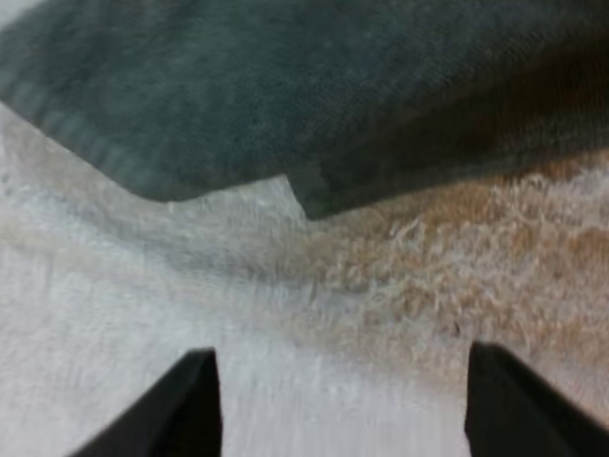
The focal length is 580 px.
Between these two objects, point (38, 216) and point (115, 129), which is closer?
point (115, 129)

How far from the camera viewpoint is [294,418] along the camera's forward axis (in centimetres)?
22.2

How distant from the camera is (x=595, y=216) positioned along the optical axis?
20.0 centimetres

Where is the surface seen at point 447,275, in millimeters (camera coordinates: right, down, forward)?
(49, 14, 208)

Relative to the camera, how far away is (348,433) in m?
0.22

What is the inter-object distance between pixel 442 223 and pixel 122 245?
0.397 ft

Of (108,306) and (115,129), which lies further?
(108,306)

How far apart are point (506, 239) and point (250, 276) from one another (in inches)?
3.68

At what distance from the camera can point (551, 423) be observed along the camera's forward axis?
0.06 m

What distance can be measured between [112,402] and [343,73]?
6.11 inches

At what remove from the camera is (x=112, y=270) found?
0.23 meters

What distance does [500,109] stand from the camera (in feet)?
0.65

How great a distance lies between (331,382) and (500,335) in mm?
64

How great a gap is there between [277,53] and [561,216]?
0.11 metres

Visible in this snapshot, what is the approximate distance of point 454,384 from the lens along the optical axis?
21.2 cm

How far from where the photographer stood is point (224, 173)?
8.18 inches

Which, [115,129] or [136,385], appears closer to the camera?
[115,129]

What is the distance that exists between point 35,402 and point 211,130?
134 millimetres

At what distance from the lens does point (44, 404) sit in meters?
0.24

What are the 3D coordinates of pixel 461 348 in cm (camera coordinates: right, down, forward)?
(5.4, 4.0, 21.0)

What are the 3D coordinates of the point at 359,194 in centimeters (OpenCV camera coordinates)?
(1.7, -1.5, 20.9)
